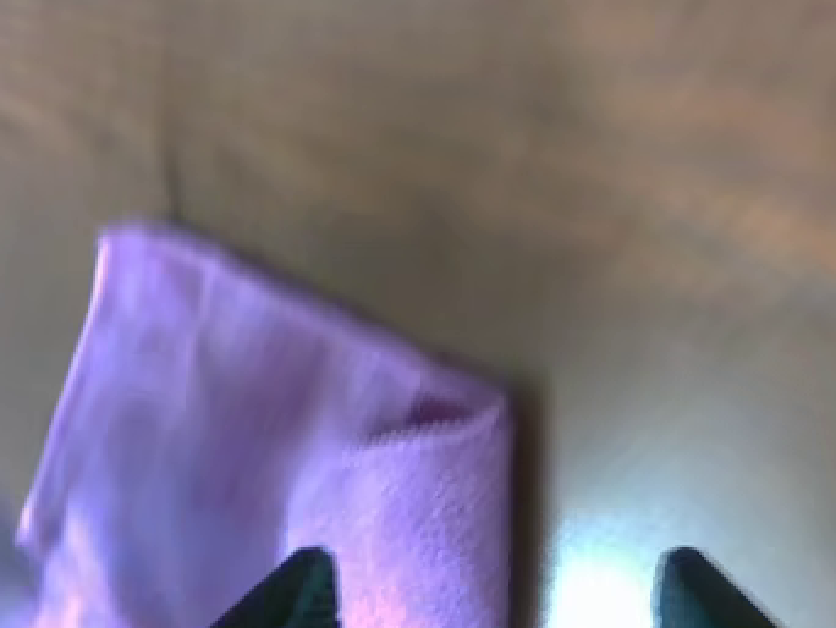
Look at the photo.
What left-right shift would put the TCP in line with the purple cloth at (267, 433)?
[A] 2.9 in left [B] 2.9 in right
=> A
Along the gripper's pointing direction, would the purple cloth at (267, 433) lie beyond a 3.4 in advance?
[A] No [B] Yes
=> B
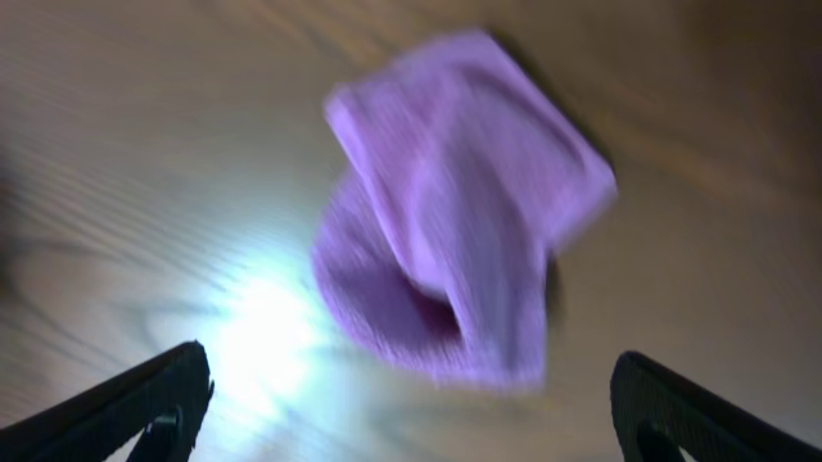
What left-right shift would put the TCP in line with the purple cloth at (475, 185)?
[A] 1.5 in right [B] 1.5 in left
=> A
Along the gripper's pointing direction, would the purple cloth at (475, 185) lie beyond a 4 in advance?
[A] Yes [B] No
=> A
